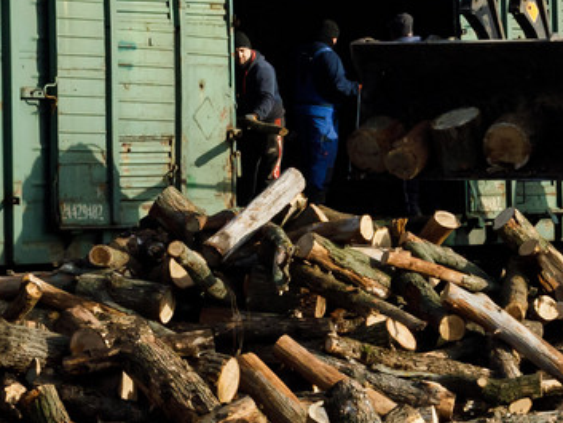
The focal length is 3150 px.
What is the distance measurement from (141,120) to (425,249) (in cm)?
387

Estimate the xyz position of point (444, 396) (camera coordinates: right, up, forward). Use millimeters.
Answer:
(848, -965, 16449)

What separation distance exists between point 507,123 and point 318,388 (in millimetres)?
4620

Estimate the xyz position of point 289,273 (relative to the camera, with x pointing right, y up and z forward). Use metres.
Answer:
(0.05, -0.36, 18.20)

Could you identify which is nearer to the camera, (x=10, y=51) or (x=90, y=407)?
(x=90, y=407)

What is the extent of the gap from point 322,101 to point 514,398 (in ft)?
28.5

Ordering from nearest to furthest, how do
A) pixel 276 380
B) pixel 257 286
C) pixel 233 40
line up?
pixel 276 380
pixel 257 286
pixel 233 40

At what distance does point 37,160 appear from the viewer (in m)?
21.8

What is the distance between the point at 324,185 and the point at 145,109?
3.03 meters

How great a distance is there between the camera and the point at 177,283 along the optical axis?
716 inches

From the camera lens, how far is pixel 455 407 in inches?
675

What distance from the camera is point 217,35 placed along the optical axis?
2328 cm

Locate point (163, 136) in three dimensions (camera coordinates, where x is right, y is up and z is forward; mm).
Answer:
(-847, 538, 22700)

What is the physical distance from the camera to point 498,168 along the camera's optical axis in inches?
808

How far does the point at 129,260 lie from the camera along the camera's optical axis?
18946 mm

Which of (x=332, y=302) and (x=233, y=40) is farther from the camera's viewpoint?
(x=233, y=40)

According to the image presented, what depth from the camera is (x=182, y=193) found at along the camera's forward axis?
73.0 feet

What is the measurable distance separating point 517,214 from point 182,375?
13.6ft

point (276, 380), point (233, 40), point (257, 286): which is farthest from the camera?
point (233, 40)

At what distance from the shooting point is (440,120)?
20670 mm

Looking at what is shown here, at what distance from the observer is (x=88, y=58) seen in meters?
22.2

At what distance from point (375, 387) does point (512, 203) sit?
927 centimetres
